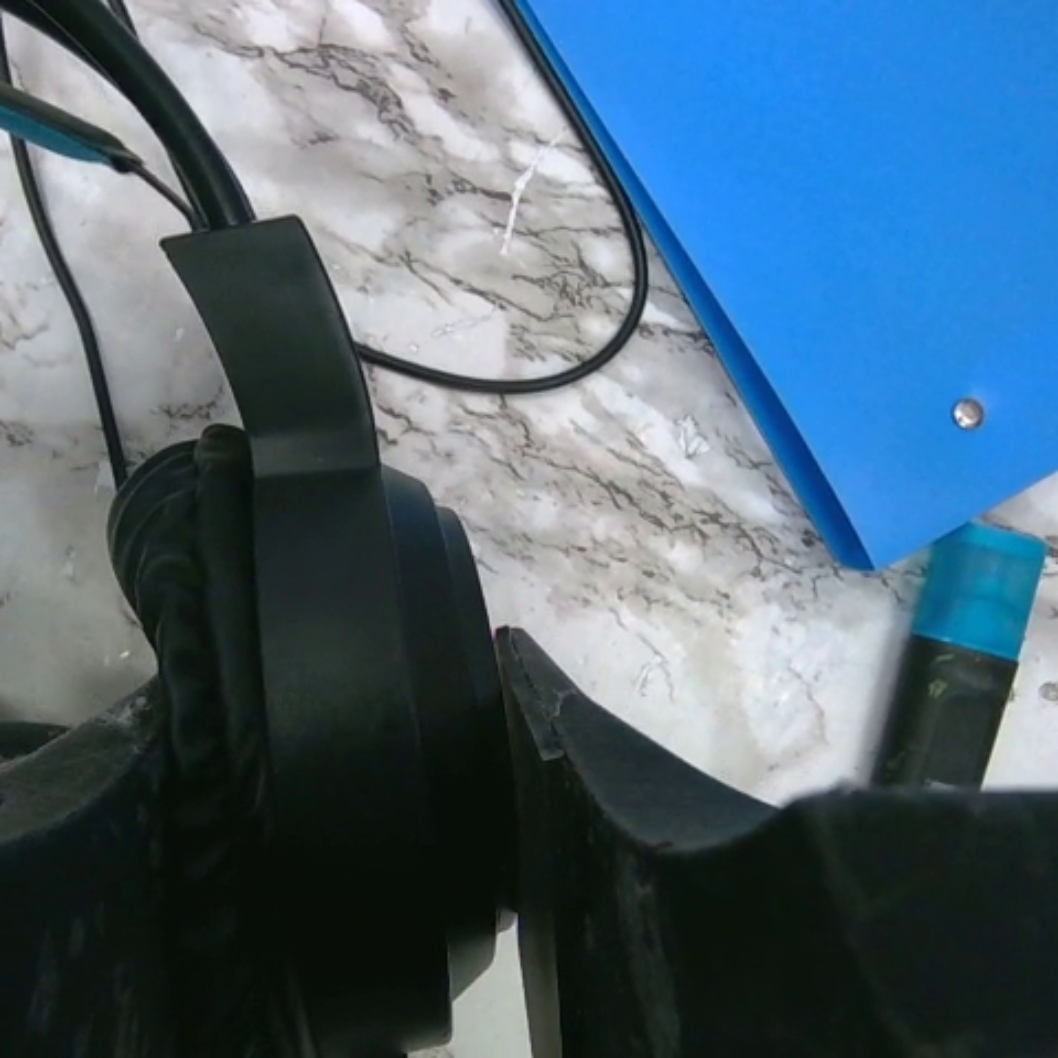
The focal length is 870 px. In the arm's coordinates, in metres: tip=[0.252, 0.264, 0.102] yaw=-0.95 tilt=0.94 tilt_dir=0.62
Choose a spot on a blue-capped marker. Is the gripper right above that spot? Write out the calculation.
Blue-capped marker: at (984, 571)
Spot straight below the gripper: (391, 648)
Gap right in the image ≈ 0.151 m
Gap up in the image ≈ 0.013 m
Image right, in the arm's axes = (cos(yaw), sin(yaw)) = (cos(-0.95), sin(-0.95)) = (0.582, -0.813)
Image up, in the arm's axes = (-sin(yaw), cos(yaw)) = (0.813, 0.582)
Move = gap right * image right + gap up * image up = 0.151 * (0.582, -0.813) + 0.013 * (0.813, 0.582) = (0.098, -0.115) m
New position = tip + move = (0.252, 0.264) + (0.098, -0.115) = (0.350, 0.149) m
Distance to move = sqrt(0.098^2 + (-0.115)^2) = 0.151 m
Lined up (within 0.02 m)? 0.151 >= 0.02, so no
